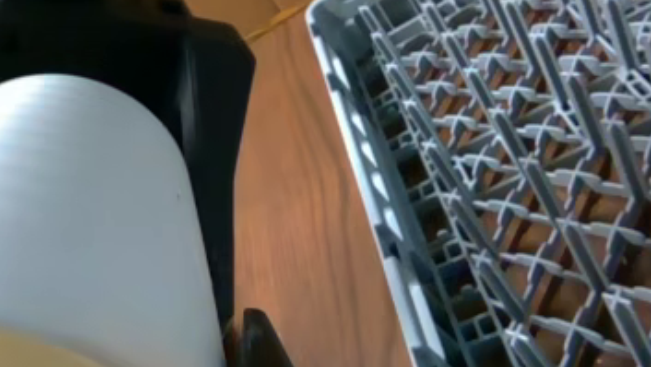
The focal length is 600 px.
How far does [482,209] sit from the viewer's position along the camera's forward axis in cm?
51.3

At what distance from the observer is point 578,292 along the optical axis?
0.440m

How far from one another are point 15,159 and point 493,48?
1.862 feet

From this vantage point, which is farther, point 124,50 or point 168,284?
point 124,50

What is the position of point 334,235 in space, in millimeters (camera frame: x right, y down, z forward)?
(6, 49, 586)

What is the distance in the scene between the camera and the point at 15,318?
5.9 cm

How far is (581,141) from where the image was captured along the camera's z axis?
0.496 metres

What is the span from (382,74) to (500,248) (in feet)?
0.816

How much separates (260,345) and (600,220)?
43.6 cm

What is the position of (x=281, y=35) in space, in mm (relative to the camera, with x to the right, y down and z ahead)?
(-64, -210, 843)

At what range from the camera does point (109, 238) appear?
3.10 inches

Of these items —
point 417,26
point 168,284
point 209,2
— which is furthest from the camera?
point 209,2

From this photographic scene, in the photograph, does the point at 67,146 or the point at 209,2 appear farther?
the point at 209,2

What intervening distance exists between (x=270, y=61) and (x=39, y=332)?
0.783 metres

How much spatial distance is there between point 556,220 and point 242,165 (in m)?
0.365

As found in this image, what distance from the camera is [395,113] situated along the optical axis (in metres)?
0.614

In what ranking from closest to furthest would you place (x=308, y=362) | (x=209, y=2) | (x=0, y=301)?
(x=0, y=301) → (x=308, y=362) → (x=209, y=2)

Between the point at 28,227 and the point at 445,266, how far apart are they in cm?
44.2

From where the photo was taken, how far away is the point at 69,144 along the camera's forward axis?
91 mm

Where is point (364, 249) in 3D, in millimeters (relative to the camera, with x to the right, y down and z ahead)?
(32, 59, 560)

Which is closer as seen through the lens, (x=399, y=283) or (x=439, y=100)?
(x=399, y=283)

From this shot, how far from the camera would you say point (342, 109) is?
0.529 metres

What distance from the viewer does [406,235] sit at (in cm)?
46.8
